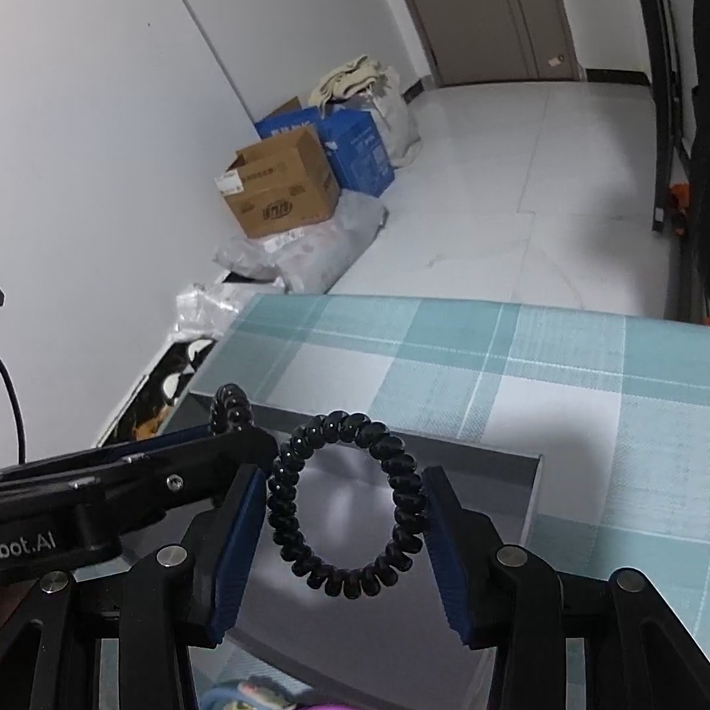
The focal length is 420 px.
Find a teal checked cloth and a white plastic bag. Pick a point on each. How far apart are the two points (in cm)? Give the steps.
Teal checked cloth: pixel (679, 440), depth ≈ 15.2 cm
White plastic bag: pixel (310, 258), depth ≈ 97.6 cm
Difference in the image plane ≈ 38.6 cm
Depth difference = 97.6 − 15.2 = 82.4 cm
Distance = √(difference in the image plane² + depth difference²) = √(38.6² + 82.4²) = 91.0 cm
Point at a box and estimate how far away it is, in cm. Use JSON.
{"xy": [281, 186], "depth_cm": 96.1}
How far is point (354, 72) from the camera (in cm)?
106.0
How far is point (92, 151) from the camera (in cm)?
74.2
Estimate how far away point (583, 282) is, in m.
0.756
